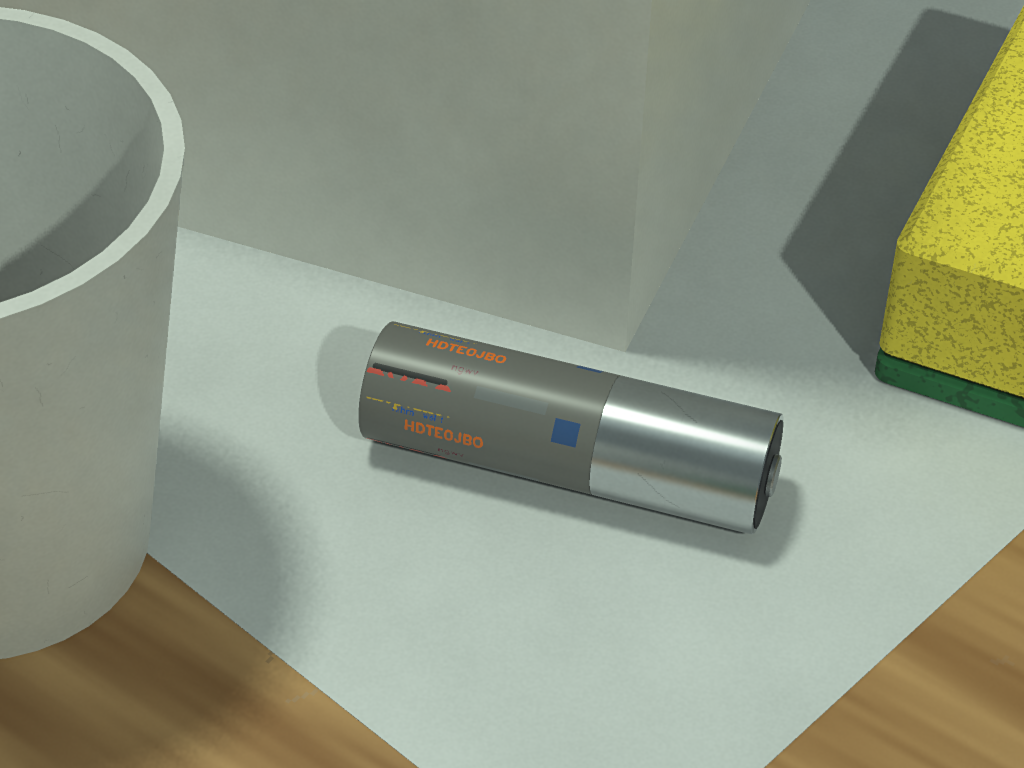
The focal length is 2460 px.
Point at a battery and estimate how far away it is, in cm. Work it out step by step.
Position in the image: (571, 426)
Edge pixels: (364, 375), (778, 476)
Apparent size = sqrt((778 - 364)^2 + (476 - 375)^2) = 426 px
True size: about 7.2 cm
Distance from the camera = focal length * true size / apparent size = 2460 * 7.2 / 426 = 41.6 cm
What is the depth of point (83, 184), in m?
0.393
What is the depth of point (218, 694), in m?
0.390
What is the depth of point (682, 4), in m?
0.417
